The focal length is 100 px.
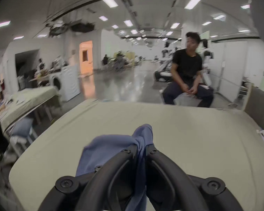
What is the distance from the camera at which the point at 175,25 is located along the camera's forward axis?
4753 millimetres

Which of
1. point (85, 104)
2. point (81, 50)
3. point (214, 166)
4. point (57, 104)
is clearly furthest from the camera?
point (81, 50)

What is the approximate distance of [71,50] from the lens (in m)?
5.426

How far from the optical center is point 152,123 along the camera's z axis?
2.245 feet

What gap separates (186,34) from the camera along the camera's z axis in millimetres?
907

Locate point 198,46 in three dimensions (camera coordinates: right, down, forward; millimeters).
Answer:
(813, -749, 902)

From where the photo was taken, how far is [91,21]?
4.619 m

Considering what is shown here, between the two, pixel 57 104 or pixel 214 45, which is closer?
pixel 57 104

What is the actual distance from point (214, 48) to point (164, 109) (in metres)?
3.789

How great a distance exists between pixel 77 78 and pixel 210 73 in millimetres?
4640

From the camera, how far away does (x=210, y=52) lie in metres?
1.558

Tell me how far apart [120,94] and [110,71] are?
4.178 meters

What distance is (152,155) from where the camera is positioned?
0.077 m

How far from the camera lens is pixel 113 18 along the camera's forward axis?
4843mm

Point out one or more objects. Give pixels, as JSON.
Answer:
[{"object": "blue cloth", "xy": [142, 141]}]

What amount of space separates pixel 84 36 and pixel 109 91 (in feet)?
18.523

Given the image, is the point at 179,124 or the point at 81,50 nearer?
the point at 179,124

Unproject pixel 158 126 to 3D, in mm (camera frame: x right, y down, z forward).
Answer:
(175, 144, 646)
